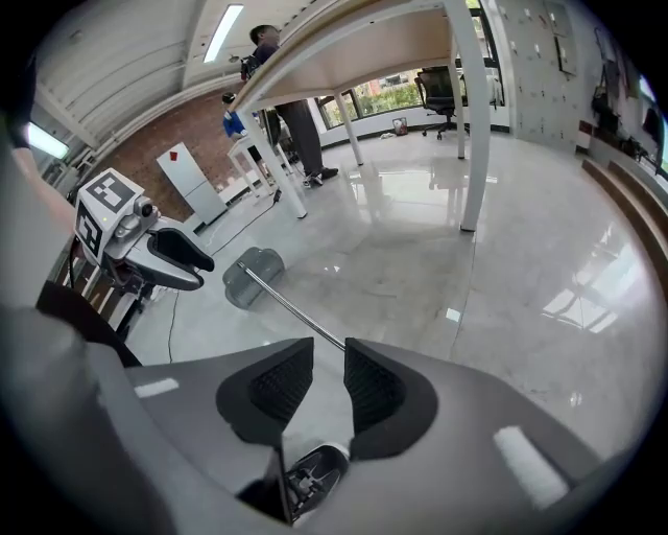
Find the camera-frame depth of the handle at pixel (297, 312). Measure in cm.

34.3 centimeters

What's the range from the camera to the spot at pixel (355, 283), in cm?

49.1 centimeters

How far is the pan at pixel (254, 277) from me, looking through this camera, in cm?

41.2 centimeters

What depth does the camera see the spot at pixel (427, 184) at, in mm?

741 millimeters

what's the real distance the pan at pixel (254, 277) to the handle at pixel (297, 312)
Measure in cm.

17.1 centimeters

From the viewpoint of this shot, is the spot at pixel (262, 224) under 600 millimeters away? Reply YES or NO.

NO

